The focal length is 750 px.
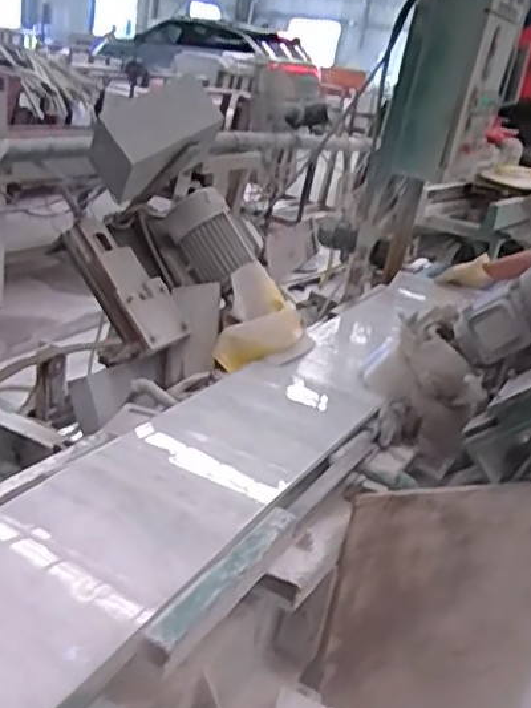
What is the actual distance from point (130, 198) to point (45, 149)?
3.683ft

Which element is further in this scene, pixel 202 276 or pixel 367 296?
pixel 367 296

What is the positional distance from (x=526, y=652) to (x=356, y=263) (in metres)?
1.236

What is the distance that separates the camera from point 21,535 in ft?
3.252

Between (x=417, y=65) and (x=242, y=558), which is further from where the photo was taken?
(x=417, y=65)

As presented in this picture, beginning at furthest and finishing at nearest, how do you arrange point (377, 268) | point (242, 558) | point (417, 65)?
point (377, 268)
point (417, 65)
point (242, 558)

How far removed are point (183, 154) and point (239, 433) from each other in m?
0.651

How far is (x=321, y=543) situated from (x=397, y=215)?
154.2 cm

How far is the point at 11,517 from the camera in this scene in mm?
1020

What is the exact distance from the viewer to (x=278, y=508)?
1166 mm

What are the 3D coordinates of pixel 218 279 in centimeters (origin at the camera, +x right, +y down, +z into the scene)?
(-11.1, -17.0, 175.5)

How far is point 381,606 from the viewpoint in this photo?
1.314 metres

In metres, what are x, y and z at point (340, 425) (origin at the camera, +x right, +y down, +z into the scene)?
(0.145, 0.141, 1.483)

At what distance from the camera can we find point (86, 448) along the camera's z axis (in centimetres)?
125.0

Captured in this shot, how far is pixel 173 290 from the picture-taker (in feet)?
5.735

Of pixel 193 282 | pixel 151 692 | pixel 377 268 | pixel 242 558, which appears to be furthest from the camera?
pixel 377 268

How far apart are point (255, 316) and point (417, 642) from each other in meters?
0.756

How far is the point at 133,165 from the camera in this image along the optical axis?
5.064 ft

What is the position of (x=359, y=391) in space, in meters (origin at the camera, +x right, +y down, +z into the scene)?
(0.199, 0.082, 1.646)

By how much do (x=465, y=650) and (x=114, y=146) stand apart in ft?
3.971

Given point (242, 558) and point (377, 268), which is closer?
point (242, 558)

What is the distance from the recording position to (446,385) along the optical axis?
1.570 m

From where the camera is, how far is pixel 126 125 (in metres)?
1.556
